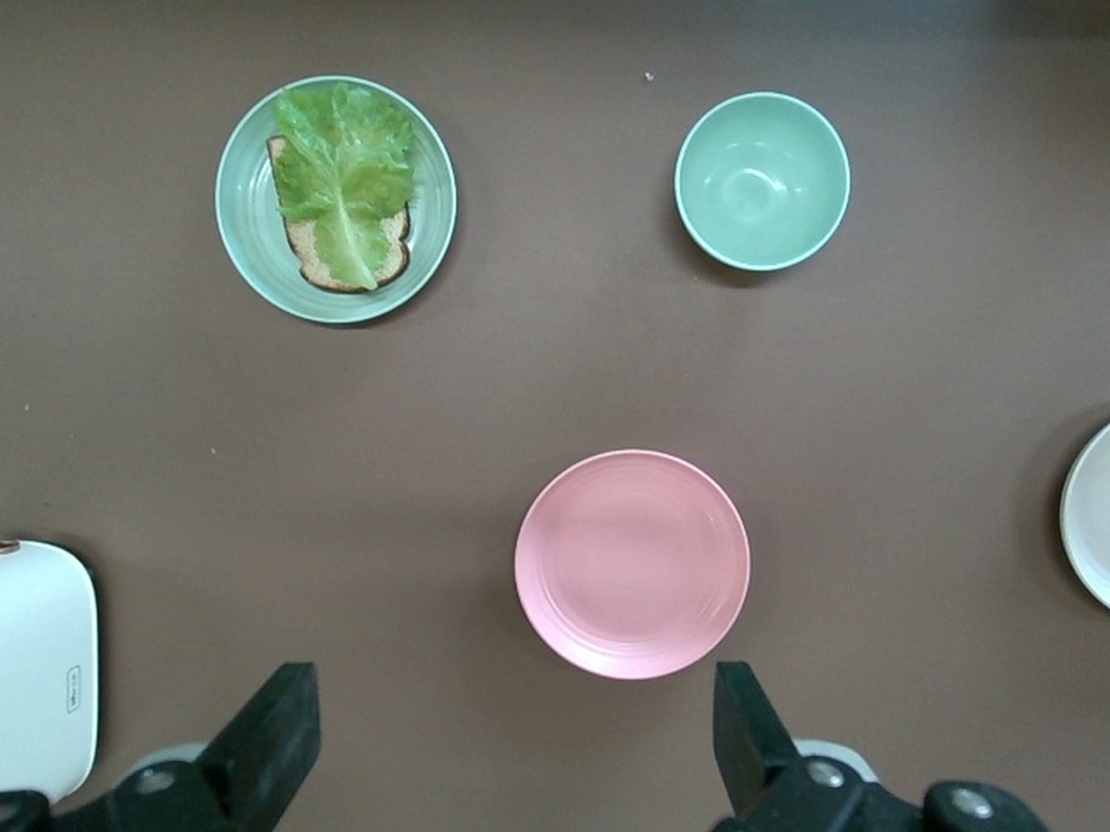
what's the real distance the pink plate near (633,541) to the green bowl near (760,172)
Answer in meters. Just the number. 0.329
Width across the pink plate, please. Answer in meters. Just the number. 0.197
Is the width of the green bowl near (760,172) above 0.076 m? Yes.
